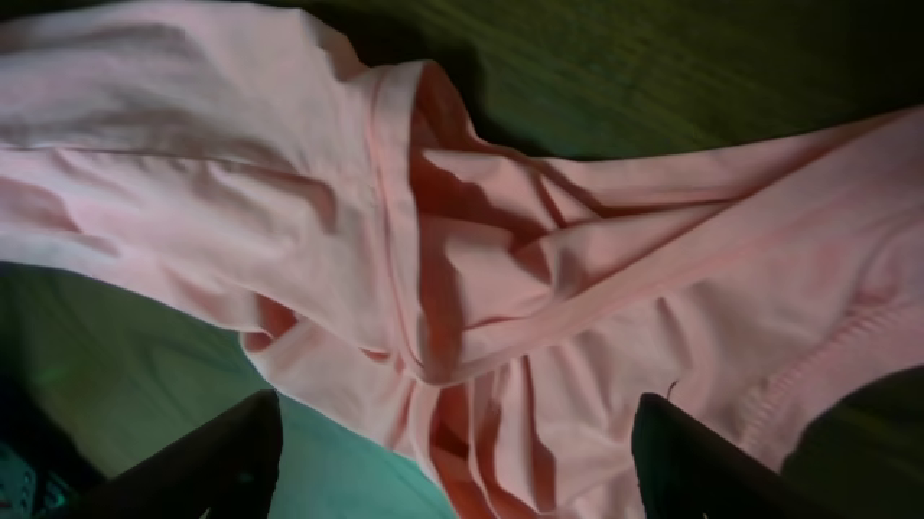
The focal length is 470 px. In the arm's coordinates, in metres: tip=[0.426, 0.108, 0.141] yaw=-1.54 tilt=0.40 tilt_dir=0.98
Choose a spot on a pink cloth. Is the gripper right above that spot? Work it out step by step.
Pink cloth: at (467, 289)
Going straight down, the gripper lands at: (551, 279)
Error right in the image ≈ -0.040 m
Error up in the image ≈ -0.008 m
Image right, in the arm's axes = (cos(yaw), sin(yaw)) = (cos(-1.54), sin(-1.54)) = (0.031, -1.000)
Image up, in the arm's axes = (-sin(yaw), cos(yaw)) = (1.000, 0.031)
Move = error right × image right + error up × image up = -0.040 × (0.031, -1.000) + (-0.008) × (1.000, 0.031) = (-0.009, 0.040) m
New position = tip + move = (0.426, 0.108) + (-0.009, 0.040) = (0.417, 0.148) m
Length of the move = √((-0.009)² + 0.040²) = 0.041 m
Lined up (within 0.02 m)? 0.041 ≥ 0.02, so no
